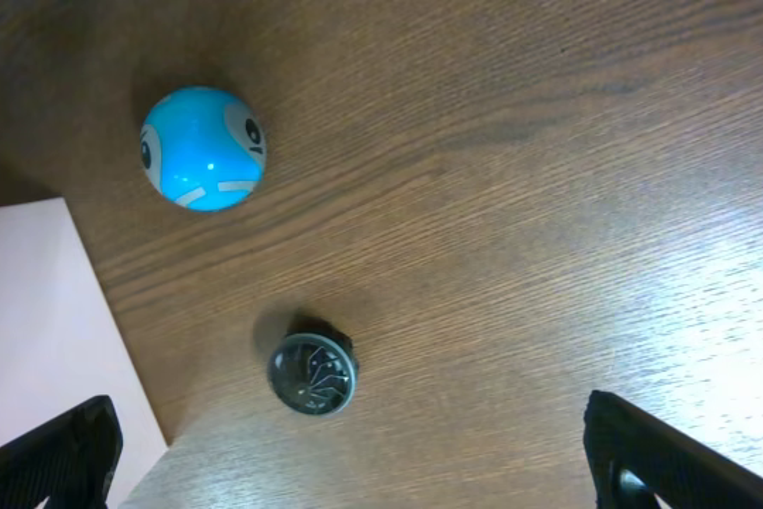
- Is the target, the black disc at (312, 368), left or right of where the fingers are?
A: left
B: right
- A
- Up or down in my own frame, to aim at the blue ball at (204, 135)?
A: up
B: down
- A
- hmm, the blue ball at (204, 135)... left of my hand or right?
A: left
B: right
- A
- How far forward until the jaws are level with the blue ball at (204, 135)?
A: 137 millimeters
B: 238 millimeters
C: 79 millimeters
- A
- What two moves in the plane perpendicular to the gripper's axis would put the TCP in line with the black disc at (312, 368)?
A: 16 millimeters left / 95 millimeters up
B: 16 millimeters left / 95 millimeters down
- B
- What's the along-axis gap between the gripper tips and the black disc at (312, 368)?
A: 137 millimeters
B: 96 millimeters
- A
